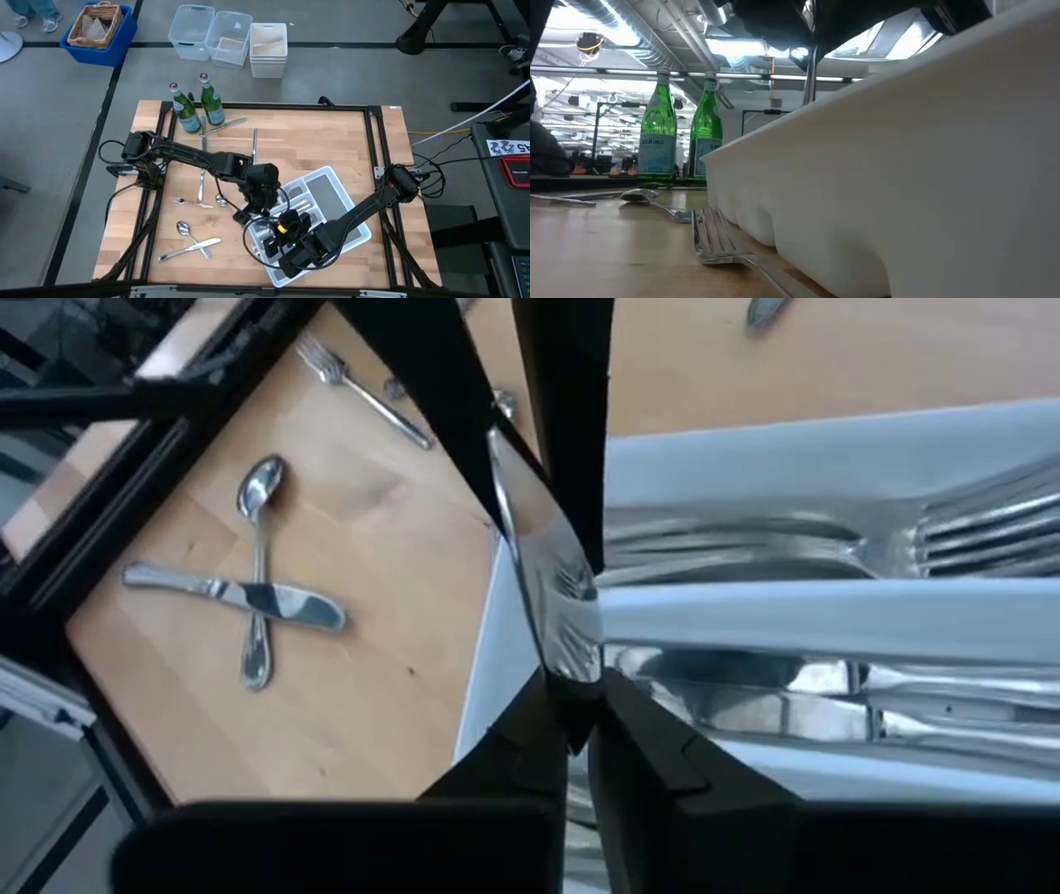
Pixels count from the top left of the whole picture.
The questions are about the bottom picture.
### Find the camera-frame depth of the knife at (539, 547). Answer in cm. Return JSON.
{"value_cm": 8.7}

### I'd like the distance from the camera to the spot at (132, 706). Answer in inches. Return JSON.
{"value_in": 14.3}

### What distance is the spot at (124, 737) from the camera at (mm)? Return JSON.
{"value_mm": 356}

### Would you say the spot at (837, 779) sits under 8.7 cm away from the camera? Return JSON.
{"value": false}

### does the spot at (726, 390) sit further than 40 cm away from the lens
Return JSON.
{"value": false}

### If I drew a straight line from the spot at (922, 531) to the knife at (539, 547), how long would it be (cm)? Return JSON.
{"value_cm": 18.3}

